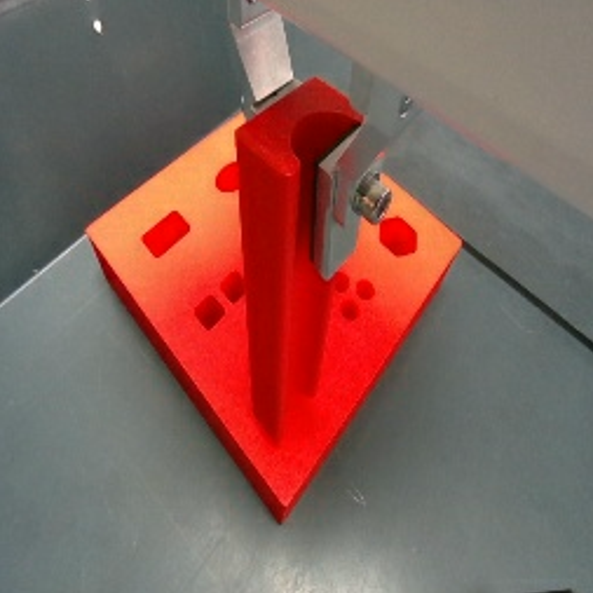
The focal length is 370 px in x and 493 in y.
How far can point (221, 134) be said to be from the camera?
1.174ft

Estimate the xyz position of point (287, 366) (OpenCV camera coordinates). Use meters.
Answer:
(-0.004, 0.025, 0.173)

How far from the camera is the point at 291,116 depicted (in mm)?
118

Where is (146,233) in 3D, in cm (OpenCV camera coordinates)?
(-12.3, -3.9, 29.7)

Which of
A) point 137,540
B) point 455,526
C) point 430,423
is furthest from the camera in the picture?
point 430,423

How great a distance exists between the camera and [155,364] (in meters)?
0.301

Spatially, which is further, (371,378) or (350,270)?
(350,270)

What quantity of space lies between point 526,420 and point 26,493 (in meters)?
0.389

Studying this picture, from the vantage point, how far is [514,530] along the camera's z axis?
0.890 ft

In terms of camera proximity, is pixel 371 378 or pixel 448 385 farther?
pixel 448 385

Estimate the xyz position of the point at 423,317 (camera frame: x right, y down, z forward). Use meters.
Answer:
(0.119, 0.015, 0.346)

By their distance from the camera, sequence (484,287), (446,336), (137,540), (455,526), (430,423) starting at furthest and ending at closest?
(484,287), (446,336), (430,423), (455,526), (137,540)

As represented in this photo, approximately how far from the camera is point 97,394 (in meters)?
0.285

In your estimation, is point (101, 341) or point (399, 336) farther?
point (101, 341)

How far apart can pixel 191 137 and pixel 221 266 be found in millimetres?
186

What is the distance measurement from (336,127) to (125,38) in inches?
11.87

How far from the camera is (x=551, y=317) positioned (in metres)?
0.358

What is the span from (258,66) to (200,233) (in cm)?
18.6

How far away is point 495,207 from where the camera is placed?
0.369 metres

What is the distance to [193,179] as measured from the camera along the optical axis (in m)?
0.328

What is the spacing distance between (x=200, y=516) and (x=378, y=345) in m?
0.157

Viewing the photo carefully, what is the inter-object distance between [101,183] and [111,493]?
219mm

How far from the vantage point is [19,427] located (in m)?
0.269
